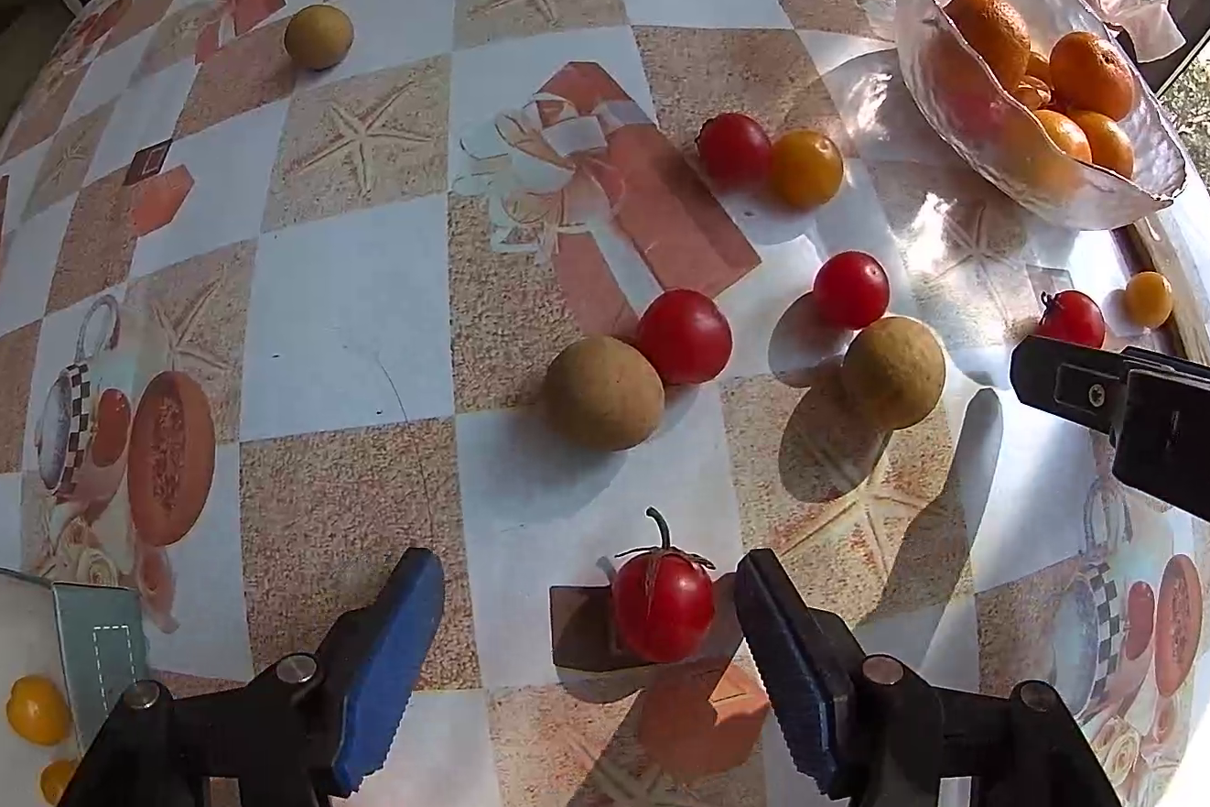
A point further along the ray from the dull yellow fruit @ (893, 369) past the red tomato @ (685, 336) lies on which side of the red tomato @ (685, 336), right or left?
left
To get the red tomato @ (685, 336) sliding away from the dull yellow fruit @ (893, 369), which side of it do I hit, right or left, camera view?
right
